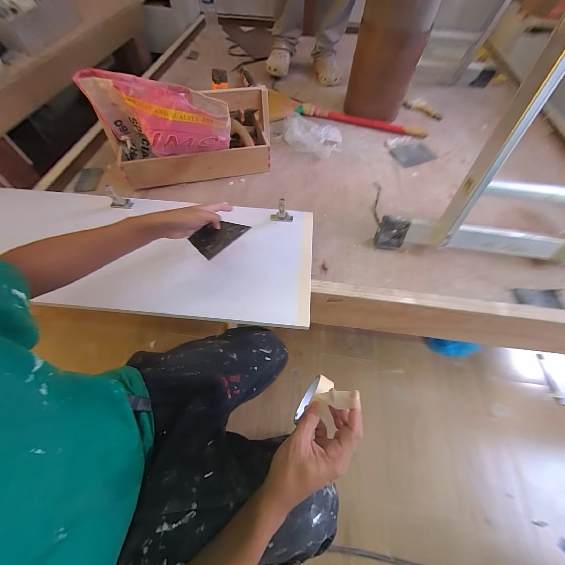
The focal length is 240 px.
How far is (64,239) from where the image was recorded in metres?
0.384

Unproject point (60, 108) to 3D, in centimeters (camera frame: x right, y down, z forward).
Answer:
(-106.1, -83.2, 114.1)

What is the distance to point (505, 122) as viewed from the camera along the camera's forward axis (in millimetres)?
460

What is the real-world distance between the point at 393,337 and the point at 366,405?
26.0 cm

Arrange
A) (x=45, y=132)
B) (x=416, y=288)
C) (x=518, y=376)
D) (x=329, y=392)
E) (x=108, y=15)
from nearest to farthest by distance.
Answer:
(x=329, y=392)
(x=416, y=288)
(x=518, y=376)
(x=108, y=15)
(x=45, y=132)

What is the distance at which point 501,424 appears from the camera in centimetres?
78.2

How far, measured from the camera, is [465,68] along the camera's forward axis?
1089 millimetres

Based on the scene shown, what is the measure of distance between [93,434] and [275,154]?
0.902 m

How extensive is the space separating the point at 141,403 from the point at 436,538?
82.3cm

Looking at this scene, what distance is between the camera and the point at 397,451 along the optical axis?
75.1 cm

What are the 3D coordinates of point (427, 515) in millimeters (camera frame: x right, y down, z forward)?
(398, 638, 655)

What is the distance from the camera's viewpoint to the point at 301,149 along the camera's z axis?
894mm

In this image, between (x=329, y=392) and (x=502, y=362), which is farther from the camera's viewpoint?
(x=502, y=362)

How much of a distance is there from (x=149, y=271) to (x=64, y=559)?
44.3 cm

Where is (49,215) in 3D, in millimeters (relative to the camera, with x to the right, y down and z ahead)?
(-626, -179, 642)

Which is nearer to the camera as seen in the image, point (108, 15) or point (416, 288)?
point (416, 288)

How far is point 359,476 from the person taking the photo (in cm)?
70.6

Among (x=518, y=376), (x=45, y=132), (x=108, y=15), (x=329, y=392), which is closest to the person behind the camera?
(x=329, y=392)

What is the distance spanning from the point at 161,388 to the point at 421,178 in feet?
3.338

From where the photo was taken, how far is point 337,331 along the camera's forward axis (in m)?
0.918

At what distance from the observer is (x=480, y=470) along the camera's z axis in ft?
2.351

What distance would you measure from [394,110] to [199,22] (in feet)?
3.607

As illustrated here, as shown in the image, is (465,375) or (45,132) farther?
(45,132)
